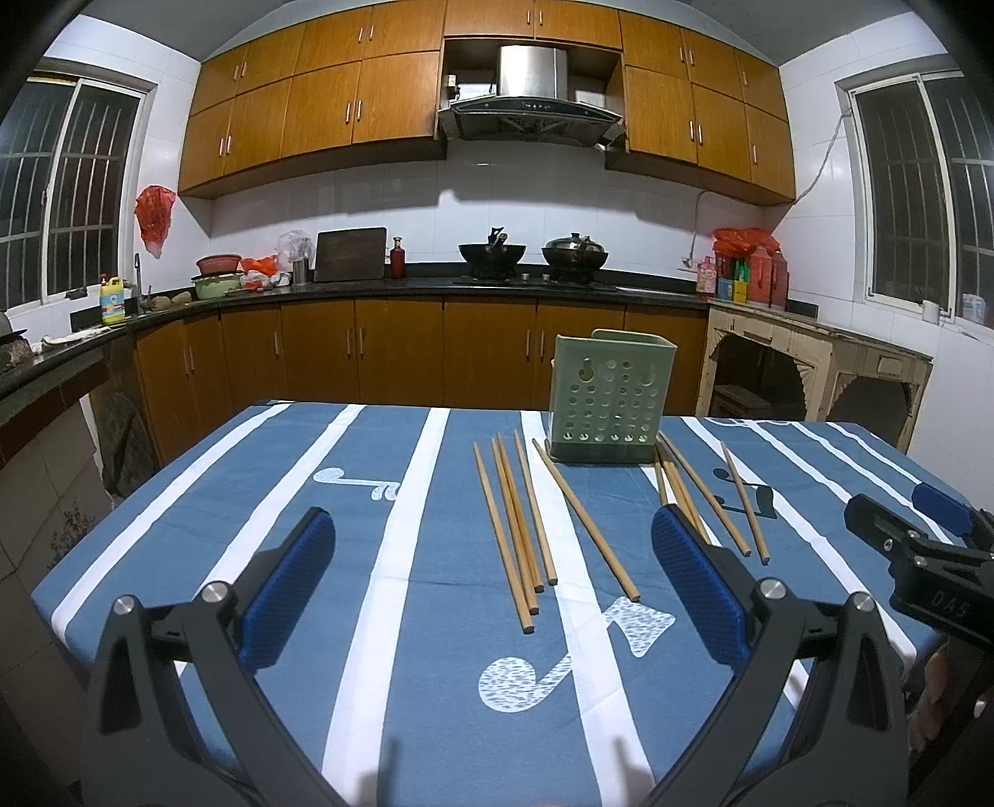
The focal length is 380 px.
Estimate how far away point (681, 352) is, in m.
1.571
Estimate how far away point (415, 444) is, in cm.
45.7
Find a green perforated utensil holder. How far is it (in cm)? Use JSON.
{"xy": [612, 377], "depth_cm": 39.3}
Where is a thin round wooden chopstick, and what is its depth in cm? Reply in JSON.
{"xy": [619, 573], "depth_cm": 25.4}
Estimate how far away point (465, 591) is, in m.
0.242
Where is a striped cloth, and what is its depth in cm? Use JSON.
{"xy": [409, 682], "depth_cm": 16.8}
